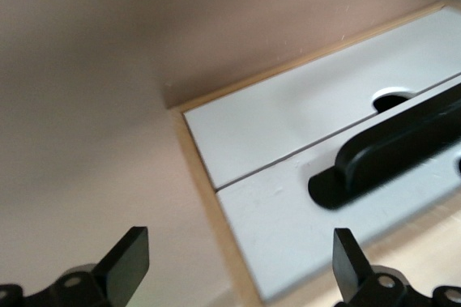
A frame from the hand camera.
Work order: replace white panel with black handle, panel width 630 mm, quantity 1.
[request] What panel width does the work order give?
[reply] 630 mm
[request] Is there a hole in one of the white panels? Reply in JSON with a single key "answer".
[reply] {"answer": "yes"}
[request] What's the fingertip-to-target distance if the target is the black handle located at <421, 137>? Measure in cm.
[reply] 14.7 cm
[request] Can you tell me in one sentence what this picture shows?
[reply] A close-up, slightly blurry view of white panels set in a light wooden frame, with a black handle on one panel and two dark gripper fingers at the bottom edge.
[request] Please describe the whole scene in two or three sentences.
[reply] Two white panels sit side by side within a light wood-coloured frame, and one of them carries a raised black handle while the other has a round hole. Plain beige-pink surfaces surround the frame. The two dark fingers of a gripper reach in from the bottom of the view.
